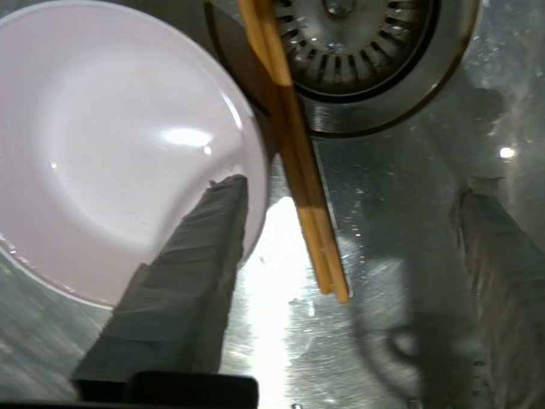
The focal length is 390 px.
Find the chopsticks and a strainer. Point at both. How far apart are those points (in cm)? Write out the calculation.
Chopsticks: pixel (294, 162), depth ≈ 18.8 cm
Strainer: pixel (360, 55), depth ≈ 18.0 cm
Difference in the image plane ≈ 5.8 cm
Depth difference = 18.8 − 18.0 = 0.8 cm
Total distance = √(difference in the image plane² + depth difference²) = √(5.8² + 0.8²) = 5.9 cm
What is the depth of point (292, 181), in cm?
19.2
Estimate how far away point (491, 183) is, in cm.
20.8
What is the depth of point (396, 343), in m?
0.23
